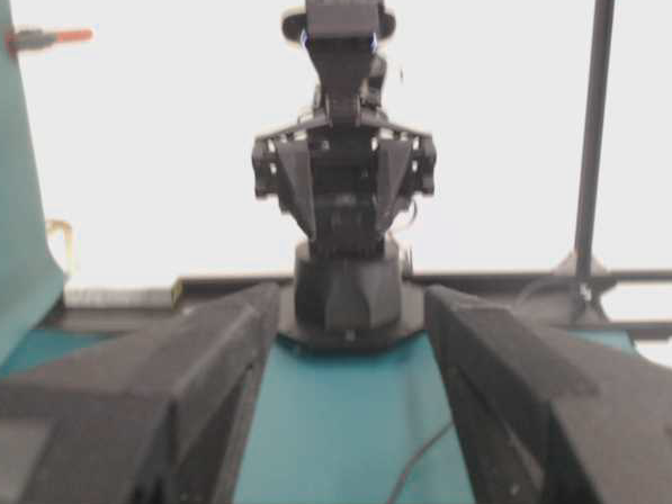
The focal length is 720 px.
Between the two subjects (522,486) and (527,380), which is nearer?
(527,380)

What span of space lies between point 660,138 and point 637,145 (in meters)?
0.030

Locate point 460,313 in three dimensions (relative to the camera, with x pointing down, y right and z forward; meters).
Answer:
(0.012, 0.024, 0.136)

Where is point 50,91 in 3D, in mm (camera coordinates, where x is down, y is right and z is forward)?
(-226, -402, 997)

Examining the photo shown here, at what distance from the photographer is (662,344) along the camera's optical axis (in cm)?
73.9

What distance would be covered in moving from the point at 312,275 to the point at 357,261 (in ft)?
0.163

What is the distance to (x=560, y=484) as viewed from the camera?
3.47 inches

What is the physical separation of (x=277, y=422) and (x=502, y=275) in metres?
0.402

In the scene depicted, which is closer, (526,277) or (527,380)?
(527,380)

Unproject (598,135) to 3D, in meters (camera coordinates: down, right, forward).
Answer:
(-0.136, 0.305, 0.839)

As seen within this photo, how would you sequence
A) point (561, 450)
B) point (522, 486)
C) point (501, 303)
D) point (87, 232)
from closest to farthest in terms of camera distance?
point (561, 450)
point (522, 486)
point (501, 303)
point (87, 232)

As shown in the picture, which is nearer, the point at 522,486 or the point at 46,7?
the point at 522,486

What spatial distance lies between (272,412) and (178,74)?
0.541 m

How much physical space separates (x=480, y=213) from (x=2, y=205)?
0.621m

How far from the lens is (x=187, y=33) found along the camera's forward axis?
3.121ft

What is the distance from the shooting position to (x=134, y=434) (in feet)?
0.291

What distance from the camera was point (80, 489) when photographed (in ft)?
0.288

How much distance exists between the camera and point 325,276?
2.415ft

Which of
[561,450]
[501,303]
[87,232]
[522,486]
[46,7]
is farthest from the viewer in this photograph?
[87,232]

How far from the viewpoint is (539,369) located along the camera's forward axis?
0.101 metres

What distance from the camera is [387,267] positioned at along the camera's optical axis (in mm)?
750

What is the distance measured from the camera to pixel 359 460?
1.840 ft

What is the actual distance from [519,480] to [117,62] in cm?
95.6
